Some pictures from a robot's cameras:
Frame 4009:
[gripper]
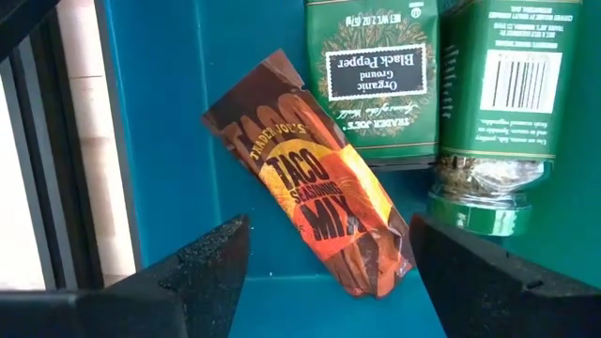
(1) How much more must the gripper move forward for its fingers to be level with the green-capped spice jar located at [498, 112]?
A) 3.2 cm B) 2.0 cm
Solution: A
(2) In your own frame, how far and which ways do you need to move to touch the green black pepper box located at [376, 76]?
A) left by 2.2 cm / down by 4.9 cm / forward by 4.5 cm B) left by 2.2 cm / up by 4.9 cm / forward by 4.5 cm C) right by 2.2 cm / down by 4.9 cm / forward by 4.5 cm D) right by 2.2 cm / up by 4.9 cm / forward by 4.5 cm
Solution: D
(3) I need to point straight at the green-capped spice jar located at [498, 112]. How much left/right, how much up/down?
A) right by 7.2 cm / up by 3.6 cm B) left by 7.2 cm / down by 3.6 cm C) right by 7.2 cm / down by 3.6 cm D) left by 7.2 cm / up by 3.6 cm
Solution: A
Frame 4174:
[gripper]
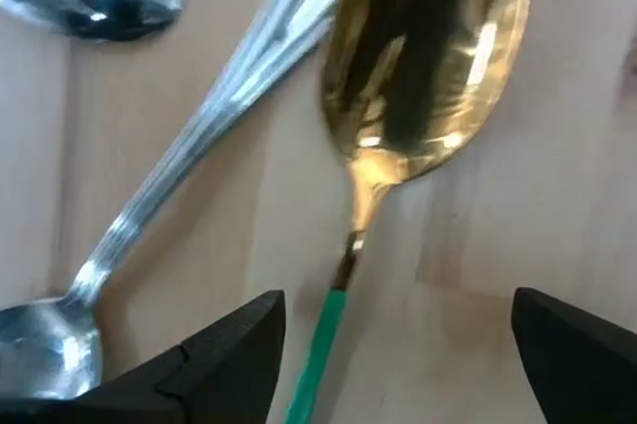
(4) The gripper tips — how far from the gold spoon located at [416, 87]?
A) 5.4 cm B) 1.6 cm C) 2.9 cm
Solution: A
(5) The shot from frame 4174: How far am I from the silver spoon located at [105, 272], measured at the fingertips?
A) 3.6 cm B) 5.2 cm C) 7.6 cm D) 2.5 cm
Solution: C
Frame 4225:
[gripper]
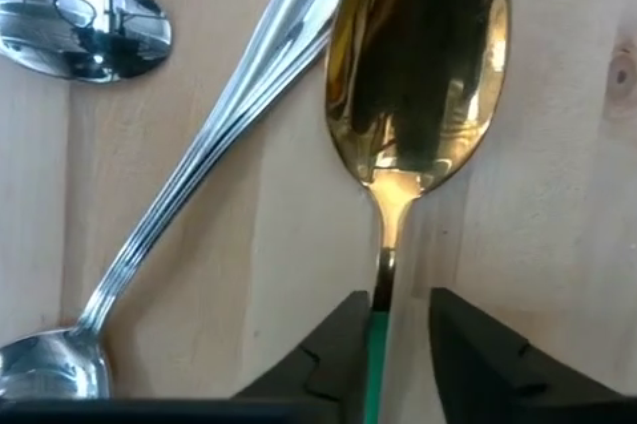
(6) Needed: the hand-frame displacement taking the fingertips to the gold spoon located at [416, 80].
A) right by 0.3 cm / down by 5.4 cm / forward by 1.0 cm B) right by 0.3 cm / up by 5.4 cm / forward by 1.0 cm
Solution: B
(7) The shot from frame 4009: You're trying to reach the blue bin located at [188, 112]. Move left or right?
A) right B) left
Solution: B
